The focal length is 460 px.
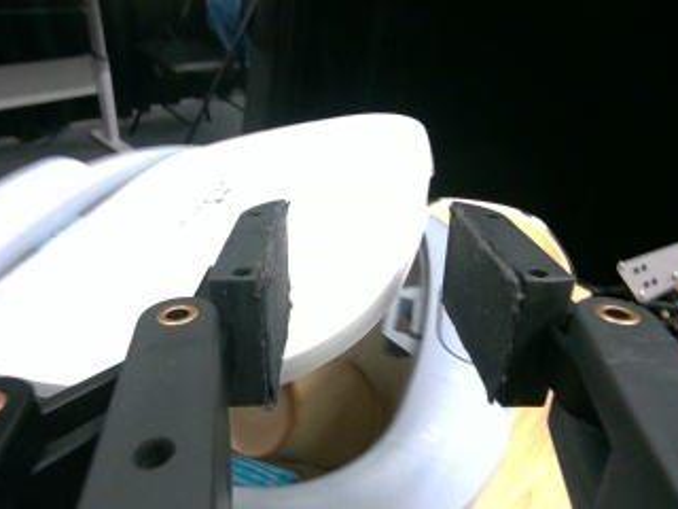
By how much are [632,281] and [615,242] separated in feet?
2.541

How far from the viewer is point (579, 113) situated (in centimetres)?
108.7

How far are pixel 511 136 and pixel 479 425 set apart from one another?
1.221 m

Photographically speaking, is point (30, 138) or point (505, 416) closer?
point (505, 416)

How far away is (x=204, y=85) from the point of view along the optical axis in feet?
7.602

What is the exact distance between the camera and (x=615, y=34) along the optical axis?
980mm

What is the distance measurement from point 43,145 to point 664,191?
2.266 meters

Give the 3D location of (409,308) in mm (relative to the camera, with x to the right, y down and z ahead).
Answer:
(28, 21, 181)

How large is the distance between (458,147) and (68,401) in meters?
1.384

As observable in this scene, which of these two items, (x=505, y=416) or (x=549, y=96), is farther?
(x=549, y=96)

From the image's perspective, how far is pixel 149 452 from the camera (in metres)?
0.053

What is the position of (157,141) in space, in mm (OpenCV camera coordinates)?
(-834, -521, 2106)

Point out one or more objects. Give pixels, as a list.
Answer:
- cream inner pot (333, 410)

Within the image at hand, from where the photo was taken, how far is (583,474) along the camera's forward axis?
0.225ft

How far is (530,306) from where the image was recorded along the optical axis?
0.260ft

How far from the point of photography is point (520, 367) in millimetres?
84

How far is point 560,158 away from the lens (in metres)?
1.151

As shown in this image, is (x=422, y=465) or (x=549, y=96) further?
(x=549, y=96)
